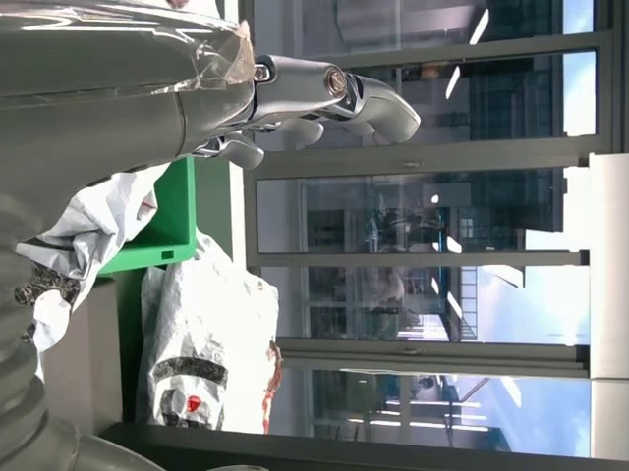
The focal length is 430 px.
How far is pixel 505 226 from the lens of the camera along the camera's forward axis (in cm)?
216.0

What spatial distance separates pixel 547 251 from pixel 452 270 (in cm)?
46.9

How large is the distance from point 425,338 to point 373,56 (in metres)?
1.544

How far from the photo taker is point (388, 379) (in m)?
2.311

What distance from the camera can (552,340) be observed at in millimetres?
2126

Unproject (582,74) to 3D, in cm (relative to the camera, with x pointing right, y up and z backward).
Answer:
(130.5, 78.8, -205.6)

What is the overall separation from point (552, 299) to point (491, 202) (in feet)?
1.883

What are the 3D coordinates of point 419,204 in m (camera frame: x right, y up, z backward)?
(0.555, 0.164, -2.254)

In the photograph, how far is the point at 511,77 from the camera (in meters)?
2.138

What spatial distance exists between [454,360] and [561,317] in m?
0.571

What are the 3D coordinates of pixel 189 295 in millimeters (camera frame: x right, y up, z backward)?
(-157, -75, -526)

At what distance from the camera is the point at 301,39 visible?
239.8 centimetres

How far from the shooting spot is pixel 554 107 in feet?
6.861

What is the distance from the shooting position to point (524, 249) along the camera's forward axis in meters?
2.147

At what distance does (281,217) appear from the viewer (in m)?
2.424

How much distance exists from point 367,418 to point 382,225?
1.083m

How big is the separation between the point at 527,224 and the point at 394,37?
3.956ft

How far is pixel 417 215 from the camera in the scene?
2.258 m
